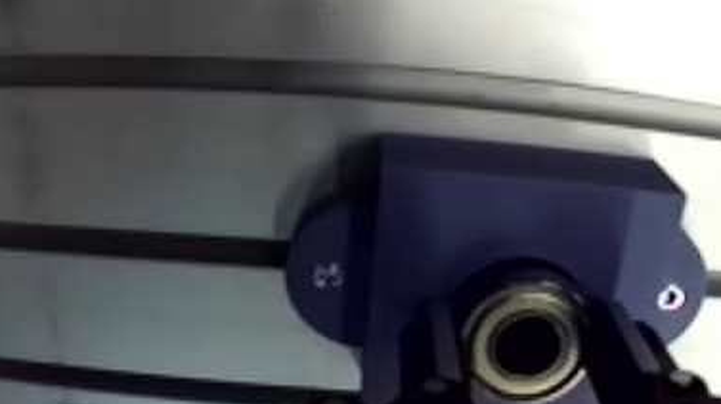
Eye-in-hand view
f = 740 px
A string stretched from the point at (383, 385) to the point at (312, 67) would measure 3 in.
The vector from the point at (75, 403) to the point at (176, 0) has a length of 5 in.
Relative to the camera, the point at (435, 203) sits at a depth of 7 in.
The distance of the point at (56, 90) from the point at (408, 83) is about 4 in.
